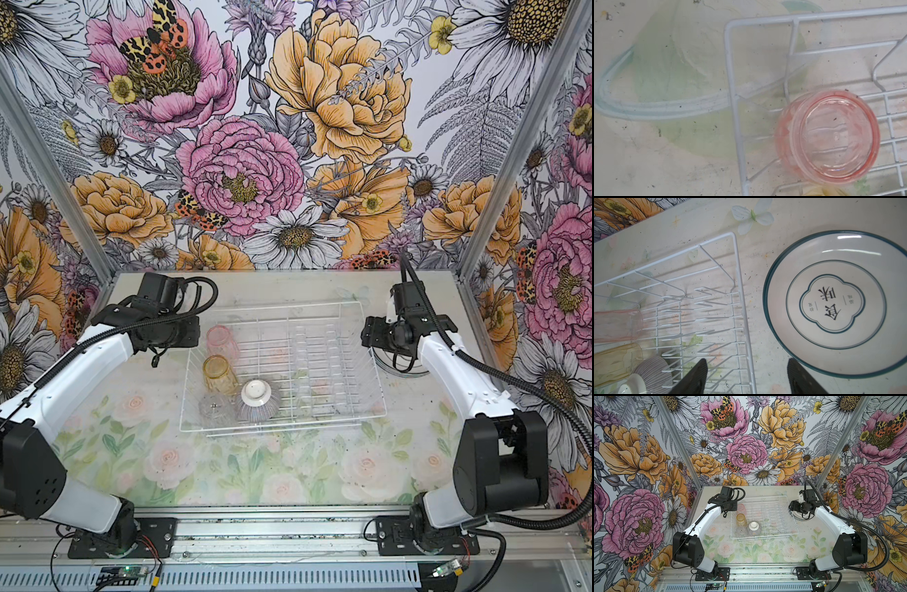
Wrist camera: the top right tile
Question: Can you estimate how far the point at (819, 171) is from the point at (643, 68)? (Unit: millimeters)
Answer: Approx. 224 millimeters.

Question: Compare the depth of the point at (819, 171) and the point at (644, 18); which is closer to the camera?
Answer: The point at (819, 171).

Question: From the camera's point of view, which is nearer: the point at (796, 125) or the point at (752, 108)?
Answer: The point at (796, 125).

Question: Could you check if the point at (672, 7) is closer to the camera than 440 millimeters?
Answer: Yes.

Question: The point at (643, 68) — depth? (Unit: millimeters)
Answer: Approx. 286 millimeters.

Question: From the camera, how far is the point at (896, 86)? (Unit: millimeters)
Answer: Approx. 263 millimeters.

